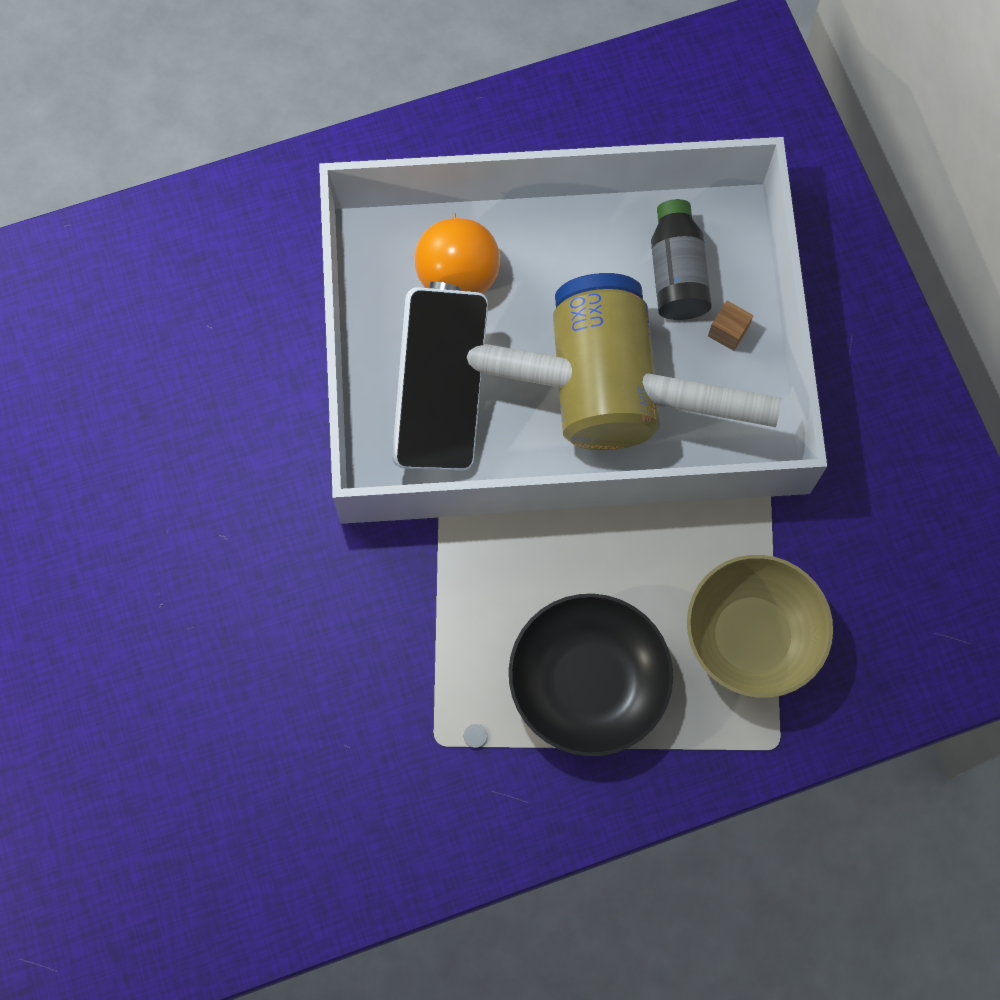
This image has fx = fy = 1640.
[request] How much distance separates the camera from the coin at pixel column 475, row 735, in centimetres? Round it.
[reply] 134
[request] What's the depth of the phone at pixel column 438, row 379 in this frame, in centimetres? Round it.
[reply] 136
[request] Estimate the camera's range to the jar at pixel column 605, row 362. Answer in centimetres. Round it.
[reply] 135
[request] What's the z-distance of the bottle at pixel column 680, row 263 from the camera, in centimetres? Round it.
[reply] 141
[request] What is the direct line distance between the bottle at pixel column 680, row 263 and the coin at pixel column 475, row 735, in centimetres? Round it.
[reply] 44
[request] depth from camera for the spot at pixel column 490, row 280
Answer in centimetres. Round it.
[reply] 141
